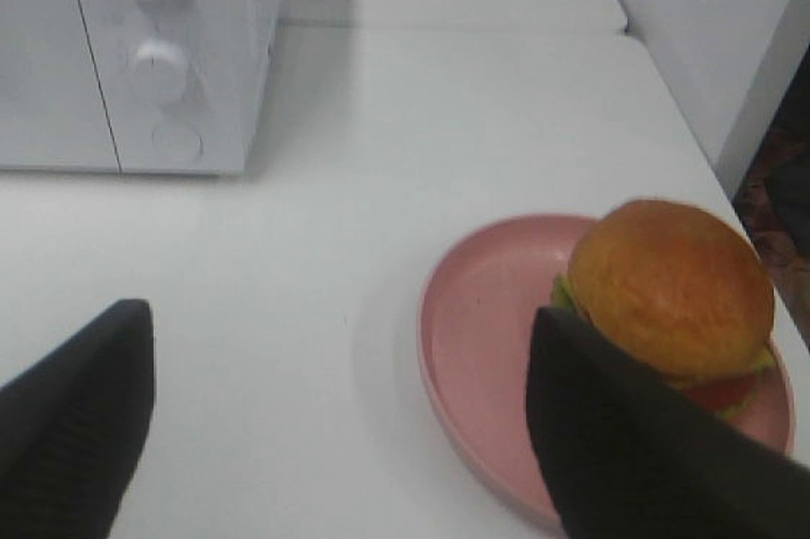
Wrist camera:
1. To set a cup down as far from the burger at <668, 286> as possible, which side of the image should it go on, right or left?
left
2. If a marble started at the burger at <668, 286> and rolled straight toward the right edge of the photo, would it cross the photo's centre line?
no
